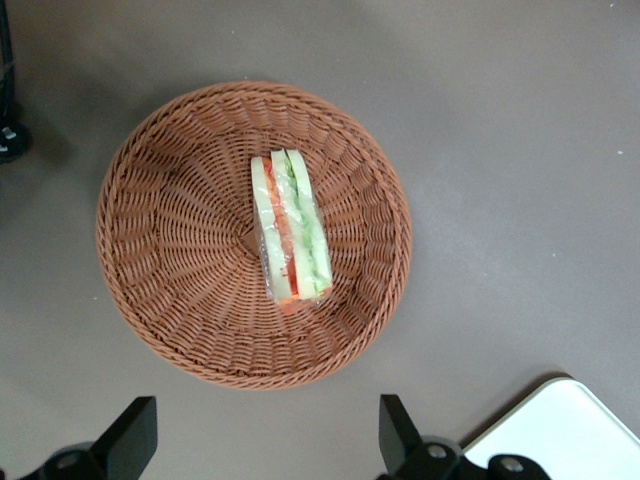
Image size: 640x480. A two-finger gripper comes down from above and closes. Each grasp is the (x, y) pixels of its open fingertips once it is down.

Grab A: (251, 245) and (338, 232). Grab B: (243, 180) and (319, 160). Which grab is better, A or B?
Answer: A

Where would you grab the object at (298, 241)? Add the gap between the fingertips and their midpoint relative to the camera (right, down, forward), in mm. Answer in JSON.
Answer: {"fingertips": [[251, 231], [332, 210]], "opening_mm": 71, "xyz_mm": [-27, -21, 331]}

